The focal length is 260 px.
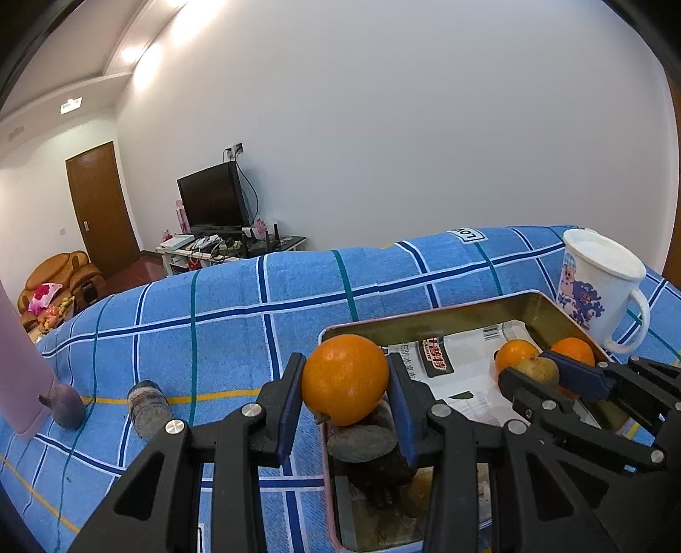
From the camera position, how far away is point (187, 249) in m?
1.693

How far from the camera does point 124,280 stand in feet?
8.876

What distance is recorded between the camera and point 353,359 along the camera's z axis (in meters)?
0.100

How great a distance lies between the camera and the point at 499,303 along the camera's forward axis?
7.70 inches

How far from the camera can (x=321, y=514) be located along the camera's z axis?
0.109 meters

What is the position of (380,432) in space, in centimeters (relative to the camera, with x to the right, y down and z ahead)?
(1.6, 5.8, 9.7)

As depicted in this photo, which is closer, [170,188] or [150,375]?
[150,375]

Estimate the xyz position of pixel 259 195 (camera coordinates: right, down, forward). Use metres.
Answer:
(-0.544, -0.638, 1.557)

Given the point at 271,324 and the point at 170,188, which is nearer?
the point at 271,324

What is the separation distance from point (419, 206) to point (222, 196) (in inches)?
48.83

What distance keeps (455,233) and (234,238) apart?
154.5 cm

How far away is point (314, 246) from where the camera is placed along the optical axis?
1.548m

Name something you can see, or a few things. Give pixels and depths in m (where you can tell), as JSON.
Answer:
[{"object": "small dark cylinder", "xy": [147, 406], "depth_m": 0.143}, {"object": "tall pink bottle", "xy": [17, 374]}, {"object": "blue checked cloth", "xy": [256, 306], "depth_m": 0.233}, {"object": "metal tray", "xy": [430, 321], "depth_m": 0.197}, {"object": "small dark fruit", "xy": [64, 404]}]

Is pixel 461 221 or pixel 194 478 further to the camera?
pixel 461 221

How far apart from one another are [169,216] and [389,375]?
3.079 m

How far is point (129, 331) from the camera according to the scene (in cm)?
21.5

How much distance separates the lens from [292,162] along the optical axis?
132.3 cm

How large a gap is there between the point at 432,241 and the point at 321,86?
1.248 m
